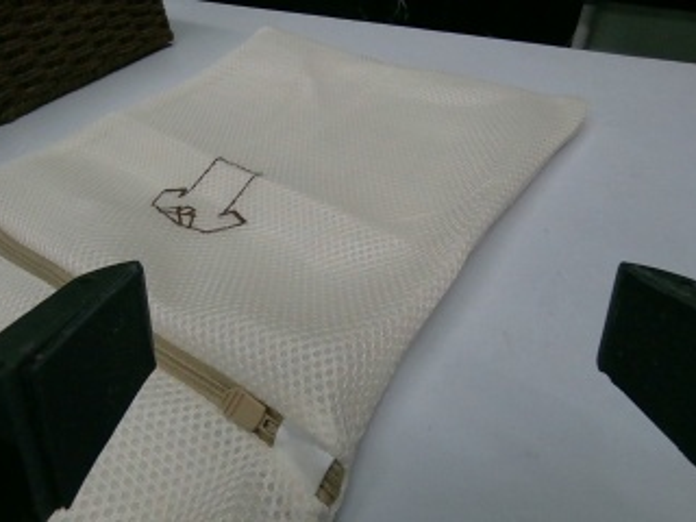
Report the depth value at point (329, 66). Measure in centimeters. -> About 39.7cm
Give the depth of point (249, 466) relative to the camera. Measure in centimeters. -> About 15.0cm
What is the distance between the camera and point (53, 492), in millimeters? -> About 60mm
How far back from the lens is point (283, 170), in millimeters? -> About 283mm
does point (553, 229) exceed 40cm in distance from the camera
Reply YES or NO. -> NO
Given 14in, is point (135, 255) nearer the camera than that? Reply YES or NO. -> YES
